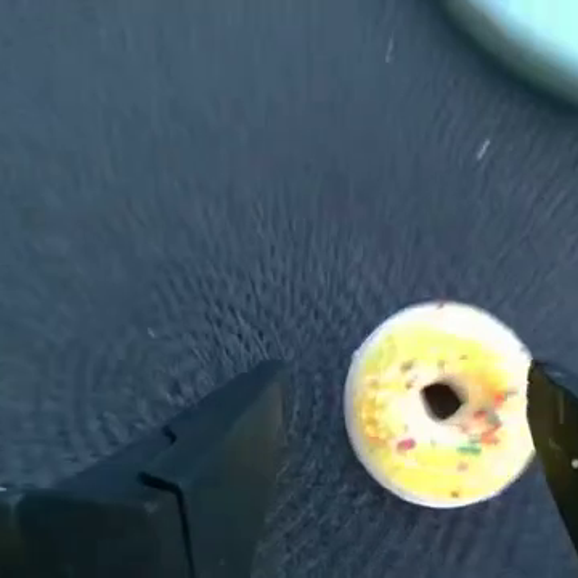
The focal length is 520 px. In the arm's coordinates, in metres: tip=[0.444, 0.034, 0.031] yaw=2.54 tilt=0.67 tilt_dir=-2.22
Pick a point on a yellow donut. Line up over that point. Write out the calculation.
Yellow donut: pixel (439, 402)
Spot straight below the gripper: (402, 386)
Offset right in the image: about 0.009 m
Offset up in the image: about -0.003 m
Image right, in the arm's axes = (cos(yaw), sin(yaw)) = (cos(2.54), sin(2.54)) = (-0.824, 0.566)
Image up, in the arm's axes = (-sin(yaw), cos(yaw)) = (-0.566, -0.824)
Move = offset right * image right + offset up * image up = 0.009 * (-0.824, 0.566) + (-0.003) * (-0.566, -0.824) = (-0.006, 0.008) m
Goal = tip + move = (0.444, 0.034) + (-0.006, 0.008) = (0.438, 0.042) m
Distance to move = sqrt((-0.006)^2 + 0.008^2) = 0.010 m
Lined up already (within 0.02 m)? 0.010 < 0.02, so yes
